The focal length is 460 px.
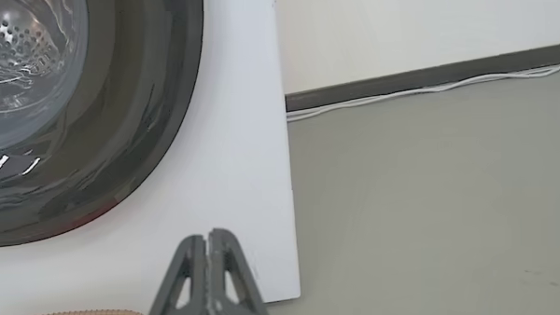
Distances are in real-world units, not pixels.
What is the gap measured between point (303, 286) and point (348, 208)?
187 millimetres

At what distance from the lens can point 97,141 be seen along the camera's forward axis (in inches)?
16.97

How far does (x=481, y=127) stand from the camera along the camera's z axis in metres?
0.959

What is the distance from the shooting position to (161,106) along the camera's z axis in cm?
42.8

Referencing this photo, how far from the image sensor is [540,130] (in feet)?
3.048

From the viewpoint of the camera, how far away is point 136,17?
39.0 centimetres

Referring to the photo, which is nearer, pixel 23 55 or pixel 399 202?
pixel 23 55

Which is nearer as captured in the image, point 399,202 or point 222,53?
point 222,53

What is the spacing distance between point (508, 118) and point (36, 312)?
0.909m

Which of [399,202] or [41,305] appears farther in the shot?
[399,202]

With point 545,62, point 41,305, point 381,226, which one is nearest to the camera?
point 41,305

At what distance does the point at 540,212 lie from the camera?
0.751m

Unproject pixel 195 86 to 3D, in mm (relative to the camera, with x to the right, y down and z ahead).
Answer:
(-82, -69, 446)

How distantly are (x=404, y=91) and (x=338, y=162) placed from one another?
0.978ft

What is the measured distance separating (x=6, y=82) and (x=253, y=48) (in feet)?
0.816

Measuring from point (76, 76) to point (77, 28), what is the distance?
0.142 ft

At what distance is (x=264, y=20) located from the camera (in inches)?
16.84

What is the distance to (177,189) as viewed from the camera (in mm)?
506

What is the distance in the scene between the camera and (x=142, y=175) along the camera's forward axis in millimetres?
461

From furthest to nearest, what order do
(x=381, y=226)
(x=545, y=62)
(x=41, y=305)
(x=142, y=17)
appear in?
(x=545, y=62) > (x=381, y=226) > (x=41, y=305) > (x=142, y=17)

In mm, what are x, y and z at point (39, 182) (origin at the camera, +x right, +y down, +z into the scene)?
(-242, 24, 434)

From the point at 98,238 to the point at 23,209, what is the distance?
0.103 metres

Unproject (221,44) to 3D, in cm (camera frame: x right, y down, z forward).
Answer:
(-5.4, -10.3, 43.1)
